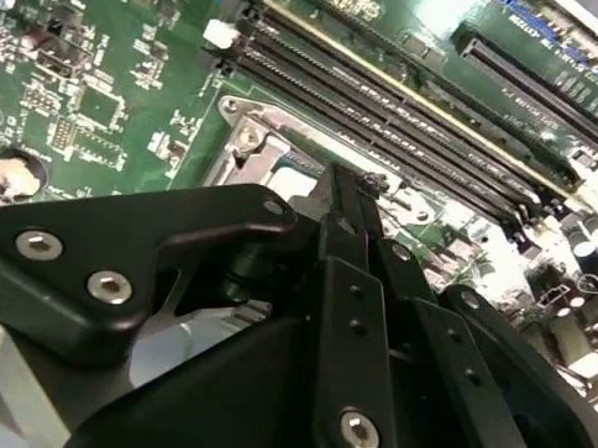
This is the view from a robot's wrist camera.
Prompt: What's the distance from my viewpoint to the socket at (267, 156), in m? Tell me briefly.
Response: The estimated depth of the socket at (267, 156) from the camera is 0.194 meters.

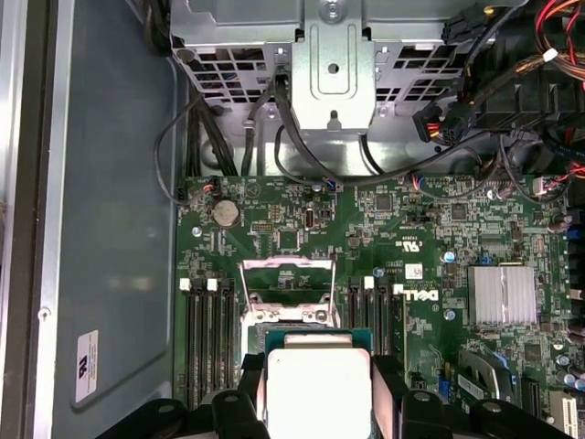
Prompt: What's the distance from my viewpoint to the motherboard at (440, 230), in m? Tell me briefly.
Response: The estimated depth of the motherboard at (440, 230) from the camera is 0.279 meters.

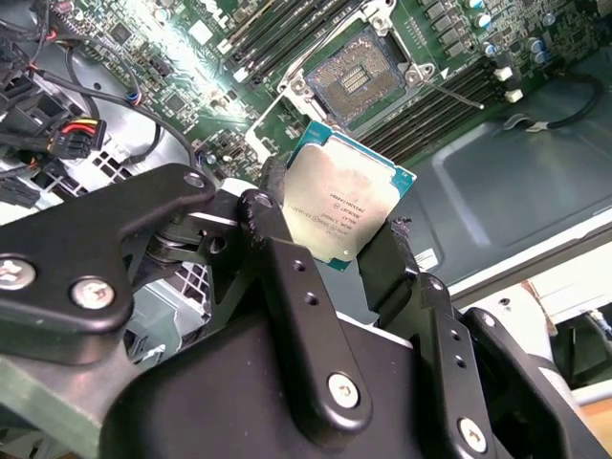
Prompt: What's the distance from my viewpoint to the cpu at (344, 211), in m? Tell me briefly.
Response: The estimated depth of the cpu at (344, 211) from the camera is 0.145 meters.

